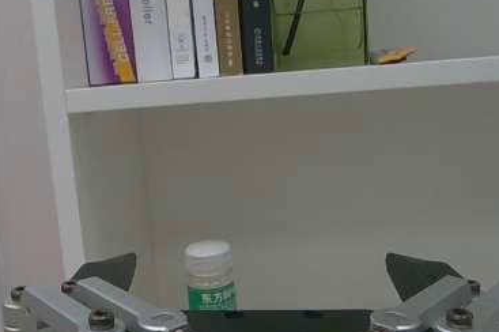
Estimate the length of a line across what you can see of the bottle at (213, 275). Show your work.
Real size ≈ 3.6 cm
Endpoints: (187, 277), (231, 274)
Size in the image = √((231 − 187)² + (277 − 274)²) = 44 px
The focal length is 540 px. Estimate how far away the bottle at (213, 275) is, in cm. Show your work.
Distance from the camera = focal length × real size ÷ size in the image = 540 × 3.6 ÷ 44 = 44.2 cm
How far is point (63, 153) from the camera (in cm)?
41.5
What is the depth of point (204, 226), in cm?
66.7
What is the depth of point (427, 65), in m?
0.393
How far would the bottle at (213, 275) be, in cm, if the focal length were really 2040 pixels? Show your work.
Distance from the camera = focal length × real size ÷ size in the image = 2040 × 3.6 ÷ 44 = 166.9 cm
